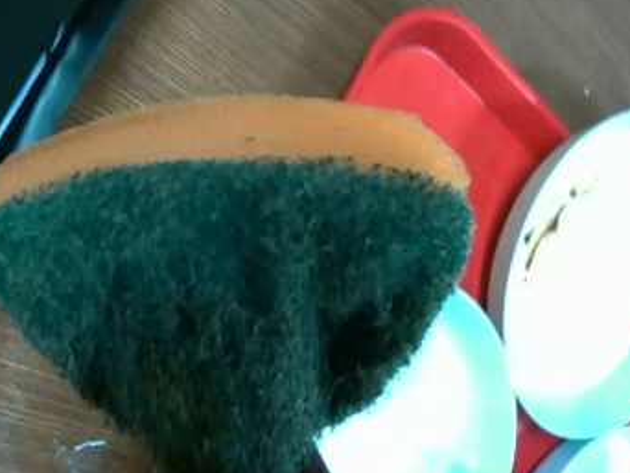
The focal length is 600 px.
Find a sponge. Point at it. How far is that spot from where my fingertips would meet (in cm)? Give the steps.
Where the fingertips would meet: pixel (240, 443), depth ~ 9.5 cm
Sponge: pixel (218, 242), depth ~ 6.2 cm
Ahead = object depth - fingertip depth = 6.2 - 9.5 = -3.3 cm
Right of the fingertips ~ -0.2 cm
Down from the fingertips ~ -3.3 cm
Straight-line distance = sqrt(ahead**2 + right**2 + down**2) = sqrt((-3.3)**2 + (-0.2)**2 + (-3.3)**2) = 4.7 cm
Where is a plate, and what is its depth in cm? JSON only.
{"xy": [419, 453], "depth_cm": 29.6}
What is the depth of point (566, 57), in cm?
33.8
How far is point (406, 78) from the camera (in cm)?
27.6
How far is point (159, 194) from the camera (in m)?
0.06
